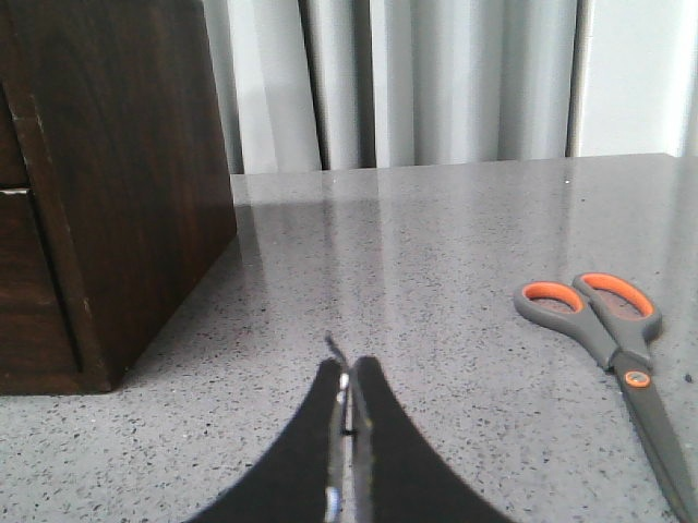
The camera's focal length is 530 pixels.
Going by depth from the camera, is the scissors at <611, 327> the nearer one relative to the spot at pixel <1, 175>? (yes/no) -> no
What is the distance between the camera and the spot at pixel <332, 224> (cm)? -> 52.6 cm
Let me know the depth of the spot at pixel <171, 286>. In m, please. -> 0.364 m
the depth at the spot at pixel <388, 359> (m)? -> 0.300 m
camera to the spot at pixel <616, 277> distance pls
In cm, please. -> 35.3 cm
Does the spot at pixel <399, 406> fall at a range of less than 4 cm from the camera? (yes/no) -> no
